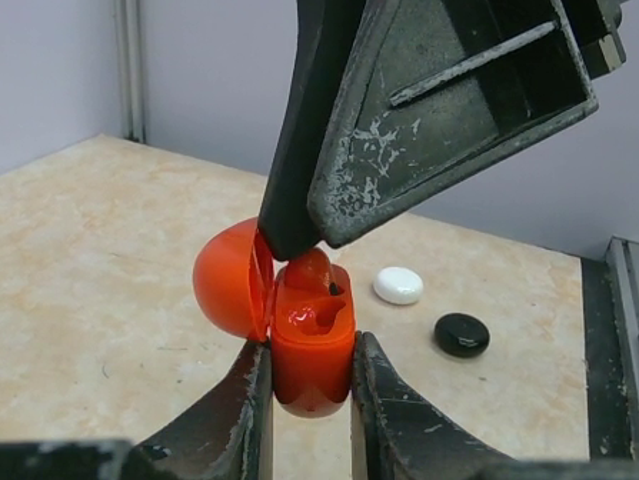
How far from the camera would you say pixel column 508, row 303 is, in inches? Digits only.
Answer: 22.5
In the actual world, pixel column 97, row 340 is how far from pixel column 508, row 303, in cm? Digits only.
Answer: 39.4
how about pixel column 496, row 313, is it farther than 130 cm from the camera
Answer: No.
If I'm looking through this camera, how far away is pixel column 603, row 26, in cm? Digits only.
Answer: 14.5
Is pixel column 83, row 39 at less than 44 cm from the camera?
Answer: No.
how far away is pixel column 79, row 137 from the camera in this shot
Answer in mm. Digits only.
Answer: 817
